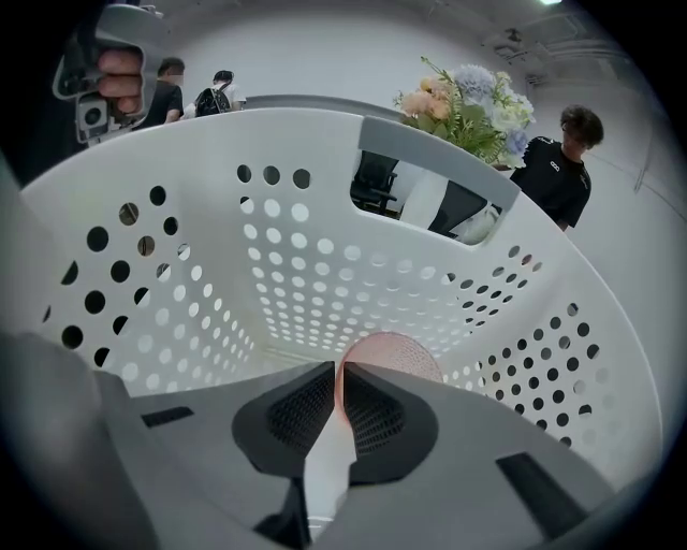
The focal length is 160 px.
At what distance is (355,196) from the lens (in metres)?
1.70

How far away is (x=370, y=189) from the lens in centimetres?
185.1

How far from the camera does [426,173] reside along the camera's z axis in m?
0.27

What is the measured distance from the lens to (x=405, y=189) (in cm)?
216.8
